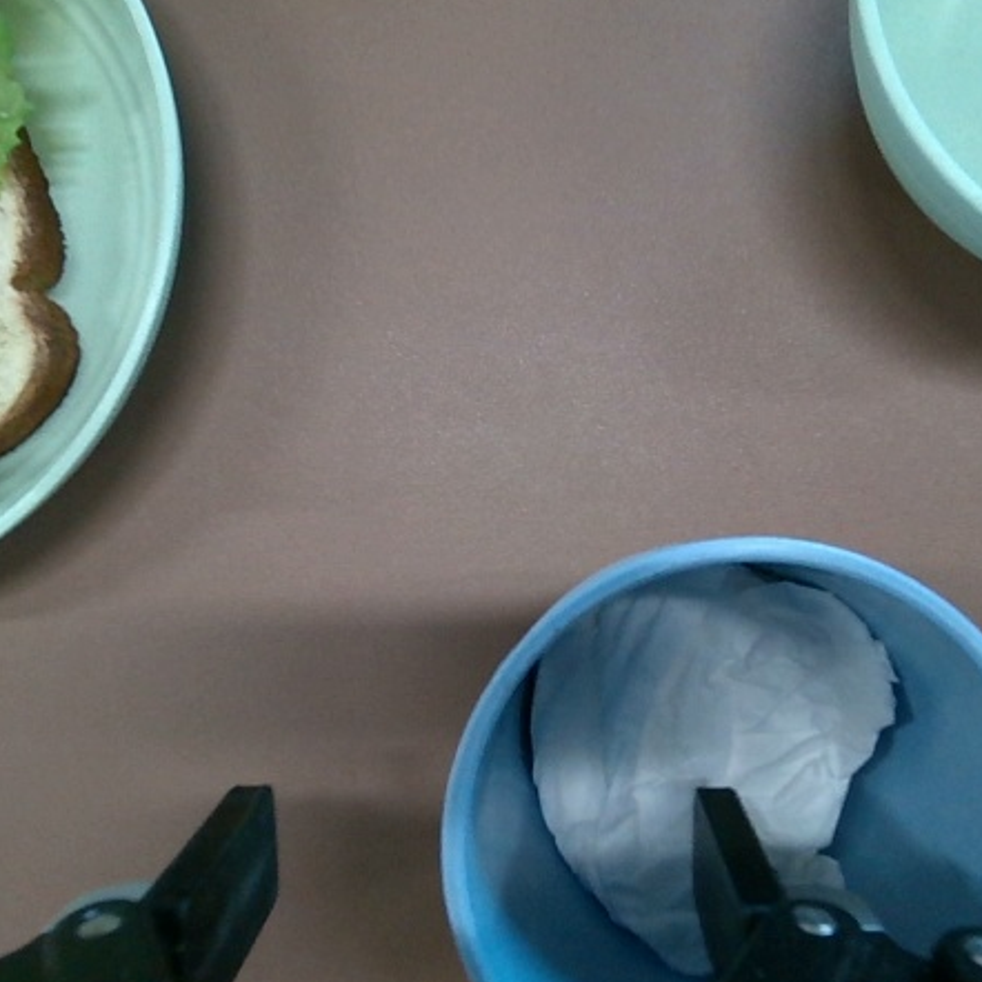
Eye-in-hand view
Depth-wise, along the approach, the green plate located at x=92, y=65 lies in front of the fingers by 0.07m.
In my own camera frame, to point at the green plate located at x=92, y=65 I have to go up.
The straight-line distance between the gripper tips and the blue cup is 0.08m.
To line the gripper up with the green plate located at x=92, y=65, it needs to move 0.10m to the left.
